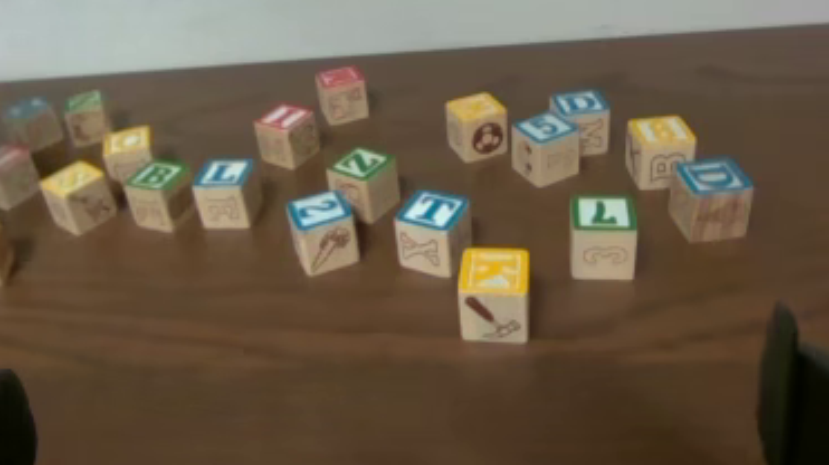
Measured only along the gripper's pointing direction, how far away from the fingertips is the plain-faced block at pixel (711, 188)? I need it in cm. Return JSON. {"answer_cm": 24.6}
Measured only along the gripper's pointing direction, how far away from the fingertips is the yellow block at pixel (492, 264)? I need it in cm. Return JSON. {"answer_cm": 20.5}
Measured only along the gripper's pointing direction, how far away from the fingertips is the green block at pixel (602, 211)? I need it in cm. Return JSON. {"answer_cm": 23.6}
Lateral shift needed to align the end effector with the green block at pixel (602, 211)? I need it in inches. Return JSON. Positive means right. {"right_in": 4.2}
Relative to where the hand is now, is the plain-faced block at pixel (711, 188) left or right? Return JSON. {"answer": "right"}
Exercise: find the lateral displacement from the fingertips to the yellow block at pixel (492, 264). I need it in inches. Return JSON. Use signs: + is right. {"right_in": 1.9}
